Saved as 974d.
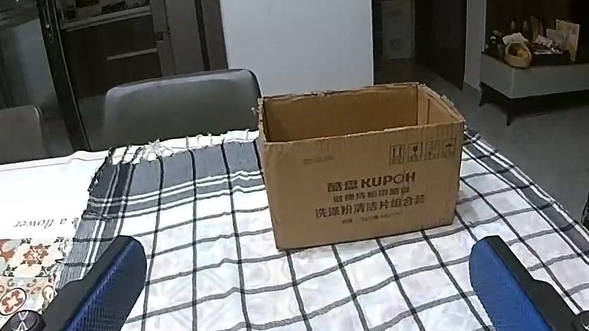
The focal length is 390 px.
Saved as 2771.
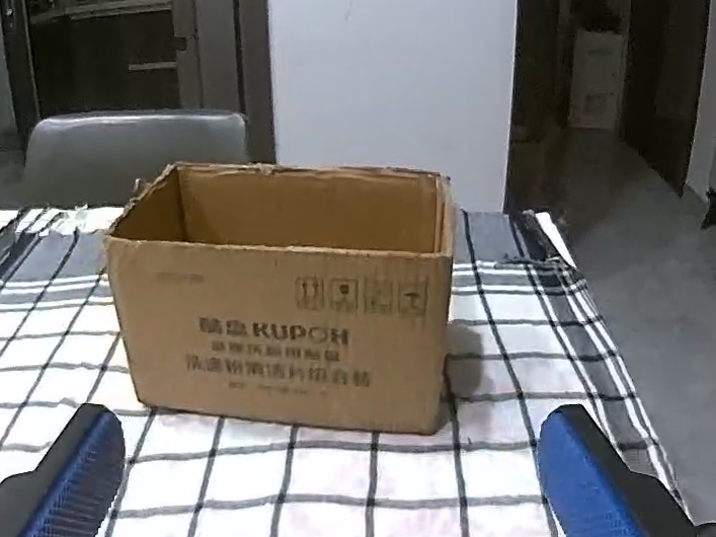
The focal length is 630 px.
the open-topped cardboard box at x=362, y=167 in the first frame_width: 232 millimeters
